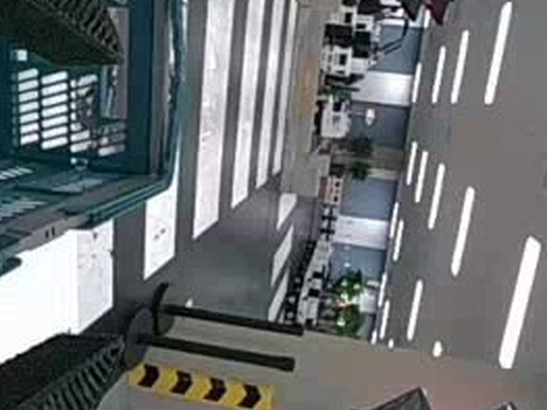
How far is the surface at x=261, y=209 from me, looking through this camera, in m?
5.49 m
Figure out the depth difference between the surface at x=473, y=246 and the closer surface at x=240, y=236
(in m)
1.02 m
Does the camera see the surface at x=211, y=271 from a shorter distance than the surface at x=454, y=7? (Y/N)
Y
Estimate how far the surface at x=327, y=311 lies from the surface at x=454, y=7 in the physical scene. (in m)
7.27 m
